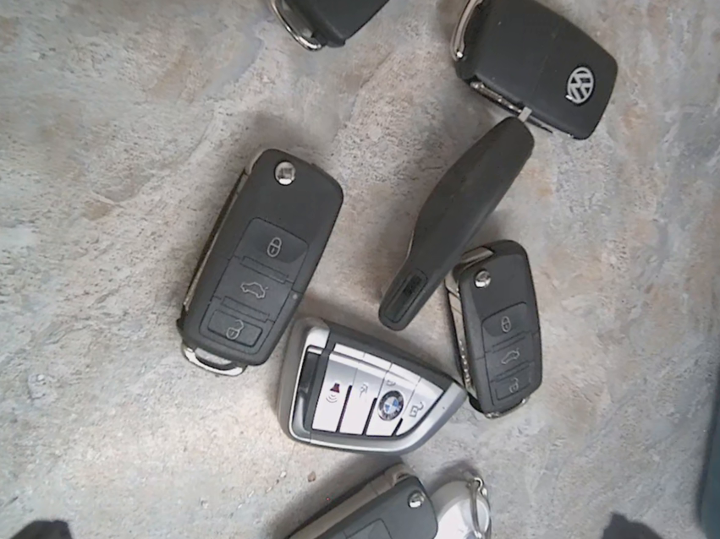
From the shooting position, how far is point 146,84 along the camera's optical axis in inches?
6.16

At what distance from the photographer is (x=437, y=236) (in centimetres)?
18.4

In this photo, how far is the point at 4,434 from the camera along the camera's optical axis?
0.169 metres

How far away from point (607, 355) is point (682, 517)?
128mm

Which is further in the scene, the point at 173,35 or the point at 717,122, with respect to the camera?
the point at 717,122

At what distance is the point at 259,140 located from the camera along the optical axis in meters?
0.175

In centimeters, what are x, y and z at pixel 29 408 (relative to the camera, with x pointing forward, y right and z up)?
(16.9, -9.8, -3.8)

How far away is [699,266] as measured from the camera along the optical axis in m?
0.281

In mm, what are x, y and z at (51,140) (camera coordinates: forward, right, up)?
(151, -85, 33)

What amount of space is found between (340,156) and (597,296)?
0.140 metres

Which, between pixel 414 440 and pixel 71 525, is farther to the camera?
pixel 414 440

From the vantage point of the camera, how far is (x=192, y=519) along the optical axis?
0.668 ft

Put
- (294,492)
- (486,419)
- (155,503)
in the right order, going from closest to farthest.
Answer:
(155,503) → (294,492) → (486,419)

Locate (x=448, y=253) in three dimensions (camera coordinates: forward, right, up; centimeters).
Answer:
(18.5, 2.8, 0.5)

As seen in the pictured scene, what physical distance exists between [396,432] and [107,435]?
99mm

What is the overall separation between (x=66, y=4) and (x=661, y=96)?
22.7 cm

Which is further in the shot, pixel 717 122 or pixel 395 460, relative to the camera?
pixel 717 122

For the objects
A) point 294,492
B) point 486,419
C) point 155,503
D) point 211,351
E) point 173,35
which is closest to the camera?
point 173,35

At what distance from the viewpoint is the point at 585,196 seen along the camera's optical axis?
0.780 feet

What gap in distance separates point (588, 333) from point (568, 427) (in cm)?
4.4

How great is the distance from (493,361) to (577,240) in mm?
64

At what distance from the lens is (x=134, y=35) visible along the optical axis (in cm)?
15.1

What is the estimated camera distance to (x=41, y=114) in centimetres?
14.8
